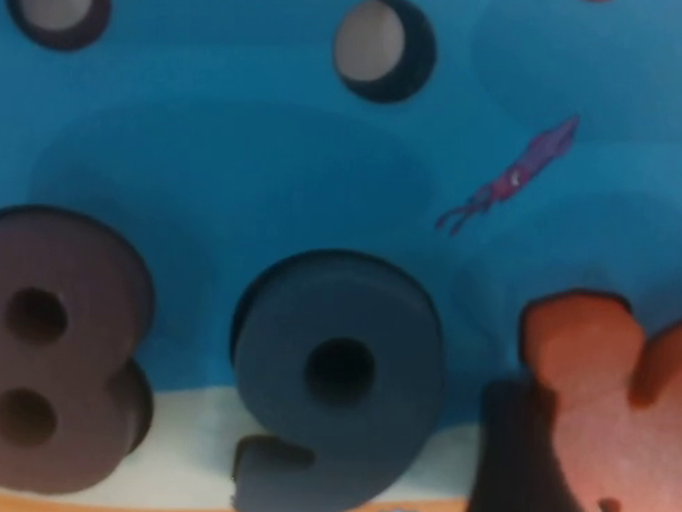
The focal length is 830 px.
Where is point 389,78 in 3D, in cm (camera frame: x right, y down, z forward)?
(0.6, -2.3, 10.6)

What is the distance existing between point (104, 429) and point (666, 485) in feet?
0.256

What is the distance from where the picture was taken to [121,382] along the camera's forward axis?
11.4 centimetres

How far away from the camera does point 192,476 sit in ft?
0.409

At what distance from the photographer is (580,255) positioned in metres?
0.112

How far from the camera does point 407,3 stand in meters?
0.103

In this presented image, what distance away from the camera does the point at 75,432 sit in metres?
0.114

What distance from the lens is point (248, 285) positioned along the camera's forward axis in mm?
114

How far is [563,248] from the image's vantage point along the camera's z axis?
0.111 meters

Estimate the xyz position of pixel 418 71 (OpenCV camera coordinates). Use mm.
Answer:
(10, -23, 105)

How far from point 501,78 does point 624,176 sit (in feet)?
0.068

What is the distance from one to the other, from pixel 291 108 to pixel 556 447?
2.29 inches

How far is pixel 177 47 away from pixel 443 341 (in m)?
0.051

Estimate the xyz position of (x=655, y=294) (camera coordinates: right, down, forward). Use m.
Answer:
(0.043, 0.005, 0.113)

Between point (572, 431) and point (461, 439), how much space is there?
16 millimetres

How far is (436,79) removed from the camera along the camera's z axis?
0.105 m

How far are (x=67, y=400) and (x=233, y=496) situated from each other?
0.096 ft

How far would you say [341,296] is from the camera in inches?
4.19
